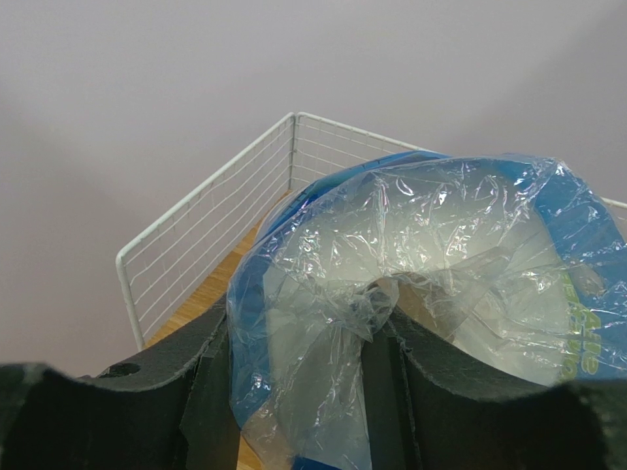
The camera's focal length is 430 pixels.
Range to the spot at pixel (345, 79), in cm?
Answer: Somewhere near 40.9 cm.
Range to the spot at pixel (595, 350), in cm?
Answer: Somewhere near 13.8 cm.
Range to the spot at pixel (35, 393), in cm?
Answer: Somewhere near 3.2 cm.
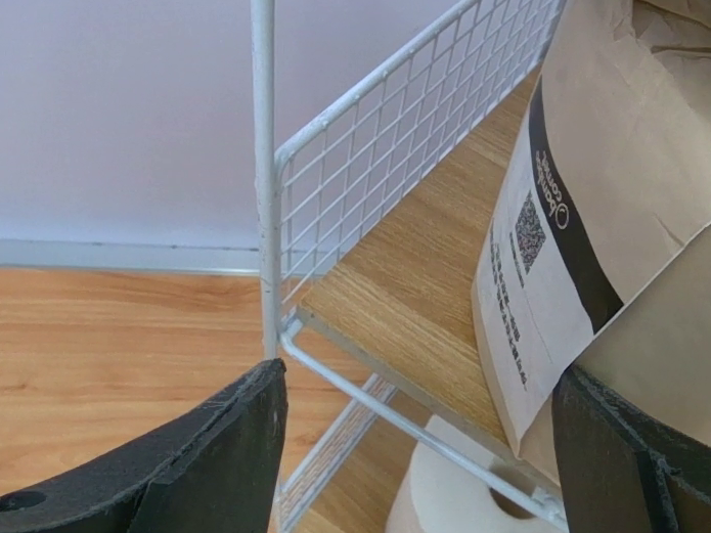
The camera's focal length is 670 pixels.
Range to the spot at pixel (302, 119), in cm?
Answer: Somewhere near 45.0 cm.
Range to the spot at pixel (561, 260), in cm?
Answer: Somewhere near 13.7 cm.
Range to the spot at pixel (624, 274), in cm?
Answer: Somewhere near 11.6 cm.
